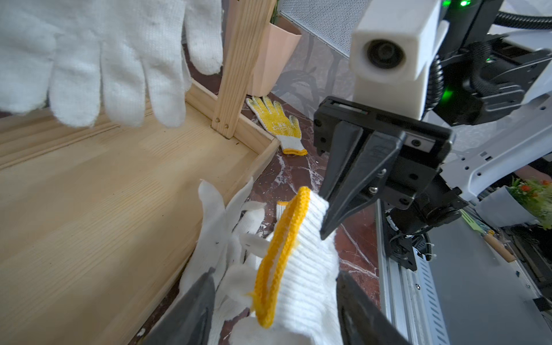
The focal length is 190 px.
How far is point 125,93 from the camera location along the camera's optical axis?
154 mm

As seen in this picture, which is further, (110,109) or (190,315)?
(110,109)

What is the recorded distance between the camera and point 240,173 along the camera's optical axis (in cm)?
36.0

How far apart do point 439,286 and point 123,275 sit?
22.01 inches

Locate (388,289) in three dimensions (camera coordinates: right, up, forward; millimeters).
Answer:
(199, -195, 345)

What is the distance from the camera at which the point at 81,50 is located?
0.13m

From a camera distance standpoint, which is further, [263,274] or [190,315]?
[263,274]

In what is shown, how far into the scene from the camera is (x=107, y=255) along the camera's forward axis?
0.20m

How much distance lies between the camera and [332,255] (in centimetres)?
13.8

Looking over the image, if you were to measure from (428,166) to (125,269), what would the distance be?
0.978 feet

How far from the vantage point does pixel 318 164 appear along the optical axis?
50.6 centimetres

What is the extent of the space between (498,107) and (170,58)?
0.30 meters

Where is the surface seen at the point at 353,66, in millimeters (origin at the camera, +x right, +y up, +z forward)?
(48, 61, 118)

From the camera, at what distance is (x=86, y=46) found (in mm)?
131

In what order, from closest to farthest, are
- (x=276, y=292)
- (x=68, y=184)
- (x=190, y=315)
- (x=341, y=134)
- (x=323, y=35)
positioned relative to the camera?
(x=190, y=315) → (x=276, y=292) → (x=341, y=134) → (x=68, y=184) → (x=323, y=35)

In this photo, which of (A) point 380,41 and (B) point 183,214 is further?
(B) point 183,214

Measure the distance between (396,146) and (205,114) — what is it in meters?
0.38

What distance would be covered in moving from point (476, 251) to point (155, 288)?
81.4 cm

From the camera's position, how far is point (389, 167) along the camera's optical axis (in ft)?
0.48

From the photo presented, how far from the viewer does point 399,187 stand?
0.17m

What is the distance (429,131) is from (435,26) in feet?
0.22

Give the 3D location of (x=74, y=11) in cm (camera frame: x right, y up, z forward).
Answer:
(-12.6, 9.4, 12.0)

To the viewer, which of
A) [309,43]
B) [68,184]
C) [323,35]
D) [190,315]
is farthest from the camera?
[309,43]
